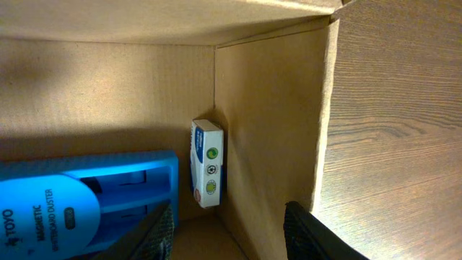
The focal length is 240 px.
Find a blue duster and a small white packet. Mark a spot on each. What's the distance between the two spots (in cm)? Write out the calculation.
Blue duster: pixel (65, 209), depth: about 11.9 cm
Small white packet: pixel (207, 162), depth: about 14.3 cm
Difference in the image plane: about 7.4 cm
Depth difference = 14.3 - 11.9 = 2.4 cm
Straight-line distance = sqrt(difference in the image plane^2 + depth difference^2) = sqrt(7.4^2 + 2.4^2) = 7.8 cm
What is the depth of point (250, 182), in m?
0.13
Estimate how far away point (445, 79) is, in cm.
29.1
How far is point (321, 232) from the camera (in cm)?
6.7
